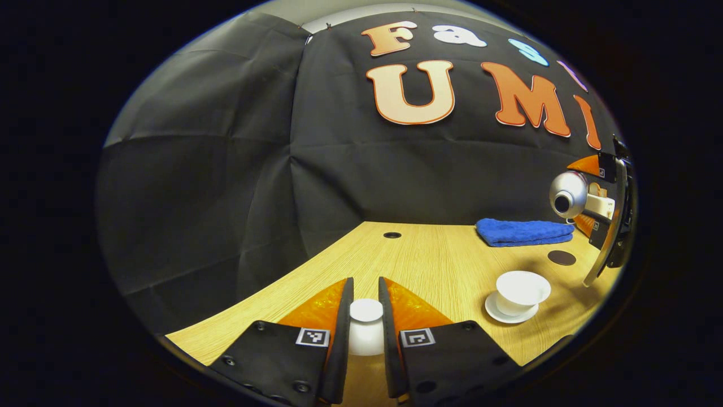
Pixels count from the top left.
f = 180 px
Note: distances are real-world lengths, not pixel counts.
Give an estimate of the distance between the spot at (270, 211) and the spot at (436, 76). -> 805 mm
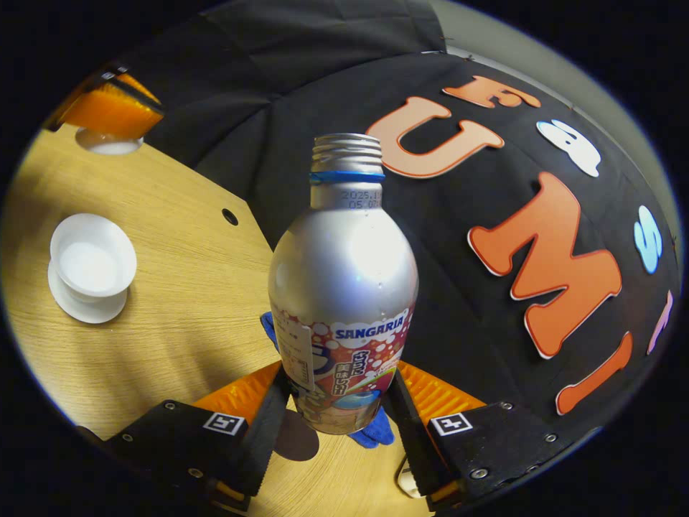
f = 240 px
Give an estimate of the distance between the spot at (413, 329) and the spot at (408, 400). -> 358 mm
